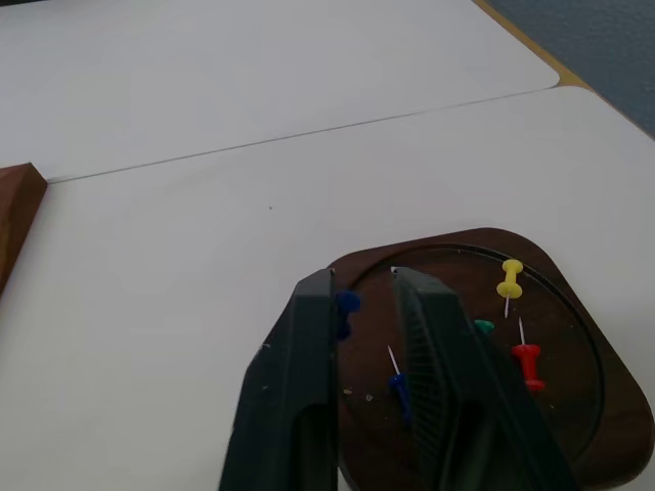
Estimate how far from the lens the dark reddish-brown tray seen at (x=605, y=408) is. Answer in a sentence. The depth is 0.126 meters.
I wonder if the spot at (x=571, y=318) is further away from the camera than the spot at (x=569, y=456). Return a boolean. True
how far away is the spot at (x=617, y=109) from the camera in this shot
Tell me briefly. 0.250 meters or so.
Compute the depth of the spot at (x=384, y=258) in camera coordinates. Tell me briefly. Somewhere near 0.170 meters.
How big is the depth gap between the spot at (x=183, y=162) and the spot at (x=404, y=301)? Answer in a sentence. It's 0.153 meters farther away.
